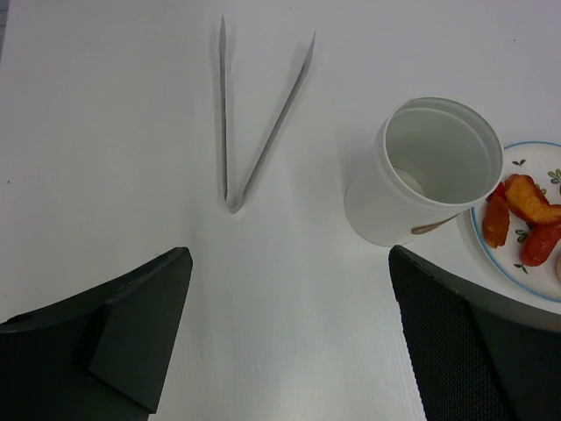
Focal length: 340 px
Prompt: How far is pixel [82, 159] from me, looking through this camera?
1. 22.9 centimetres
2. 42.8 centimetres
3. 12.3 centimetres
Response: 2

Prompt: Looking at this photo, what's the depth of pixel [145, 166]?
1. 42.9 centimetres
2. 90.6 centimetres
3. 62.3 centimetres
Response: 1

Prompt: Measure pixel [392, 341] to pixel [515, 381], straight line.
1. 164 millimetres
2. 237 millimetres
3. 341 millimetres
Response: 3

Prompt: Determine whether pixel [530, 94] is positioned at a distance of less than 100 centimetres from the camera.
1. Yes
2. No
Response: 1

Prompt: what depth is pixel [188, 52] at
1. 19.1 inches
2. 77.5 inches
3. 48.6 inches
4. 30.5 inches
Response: 1

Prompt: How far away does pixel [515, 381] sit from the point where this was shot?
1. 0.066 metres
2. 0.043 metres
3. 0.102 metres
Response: 1

